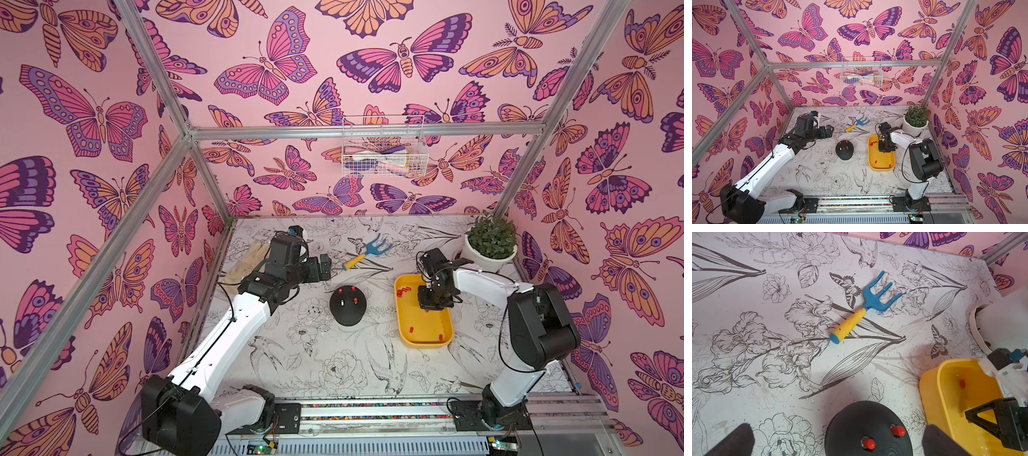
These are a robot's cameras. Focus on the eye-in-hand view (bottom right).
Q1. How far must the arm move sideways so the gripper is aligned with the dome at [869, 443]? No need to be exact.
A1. 3 cm right or so.

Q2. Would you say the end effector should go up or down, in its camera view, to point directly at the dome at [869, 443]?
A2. Down, in the image.

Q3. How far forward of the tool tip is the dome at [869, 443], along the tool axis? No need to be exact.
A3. 6 cm more.

